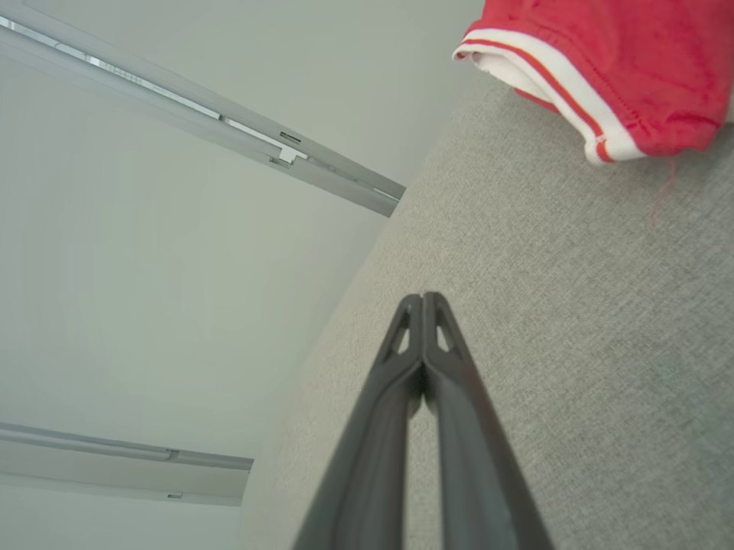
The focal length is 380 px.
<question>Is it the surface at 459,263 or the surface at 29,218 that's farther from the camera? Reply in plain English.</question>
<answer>Probably the surface at 29,218.</answer>
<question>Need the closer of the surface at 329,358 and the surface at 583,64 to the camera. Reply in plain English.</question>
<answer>The surface at 583,64, I think.</answer>
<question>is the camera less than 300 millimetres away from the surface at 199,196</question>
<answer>No</answer>
